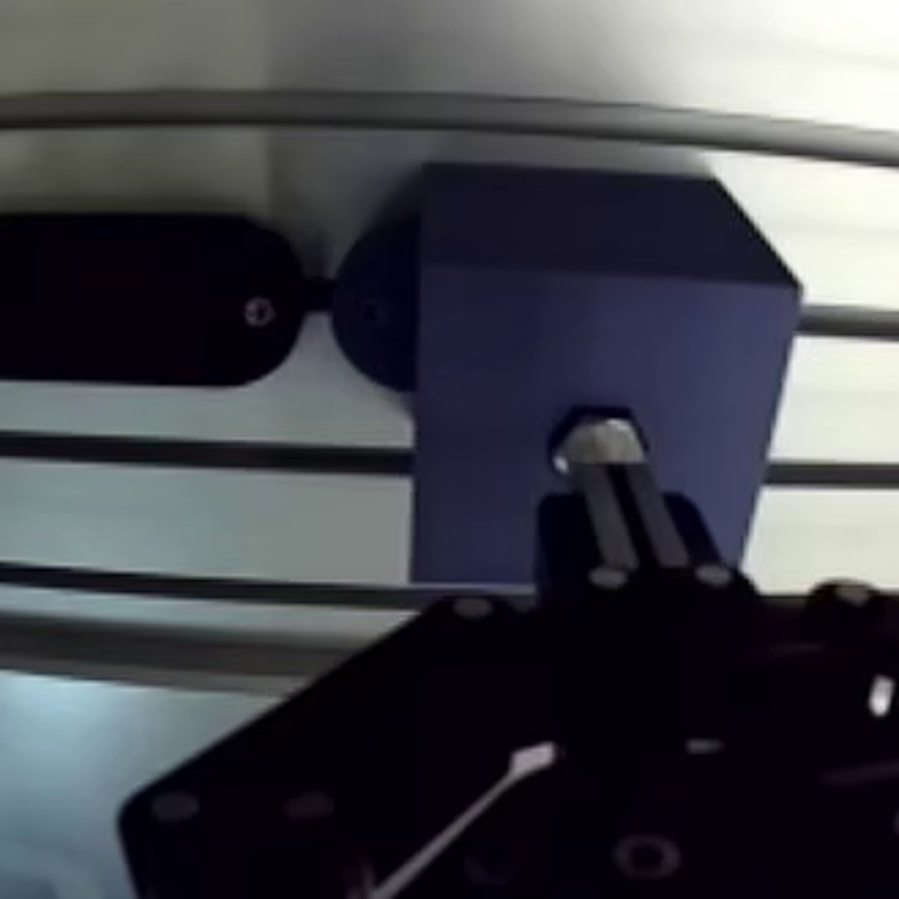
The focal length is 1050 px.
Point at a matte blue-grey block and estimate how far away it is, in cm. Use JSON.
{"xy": [607, 285], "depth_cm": 19.5}
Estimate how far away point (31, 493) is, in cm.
30.4
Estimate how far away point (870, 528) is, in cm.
30.7
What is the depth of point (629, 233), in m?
0.214
